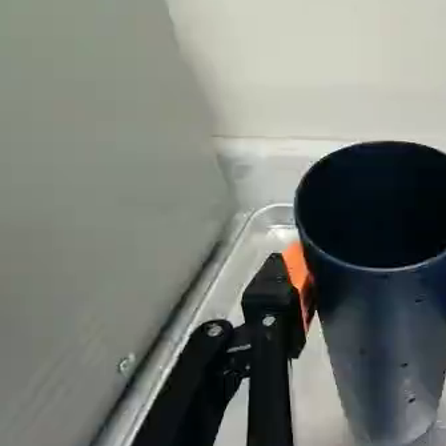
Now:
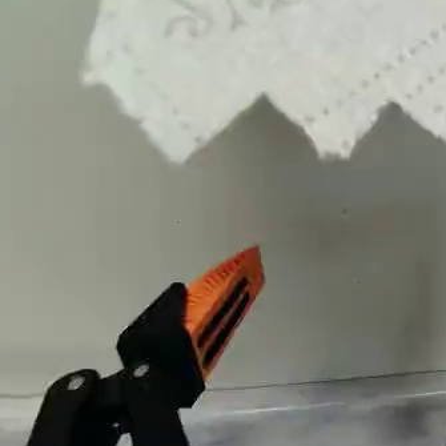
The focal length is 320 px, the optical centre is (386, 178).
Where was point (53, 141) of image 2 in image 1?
out of view
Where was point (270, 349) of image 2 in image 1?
out of view
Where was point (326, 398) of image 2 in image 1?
out of view
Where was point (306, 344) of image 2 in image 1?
out of view
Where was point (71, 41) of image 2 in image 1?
out of view
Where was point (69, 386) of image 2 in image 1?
on the gripper
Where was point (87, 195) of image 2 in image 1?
out of view
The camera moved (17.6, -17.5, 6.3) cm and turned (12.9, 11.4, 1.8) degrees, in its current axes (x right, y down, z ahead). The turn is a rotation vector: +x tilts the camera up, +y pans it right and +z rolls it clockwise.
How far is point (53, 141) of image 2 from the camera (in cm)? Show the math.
In image 1: out of view, so can't triangulate
Depth by eye ≈ 22.7 cm
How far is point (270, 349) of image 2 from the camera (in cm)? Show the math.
In image 1: out of view, so can't triangulate
Depth by eye ≈ 32.1 cm
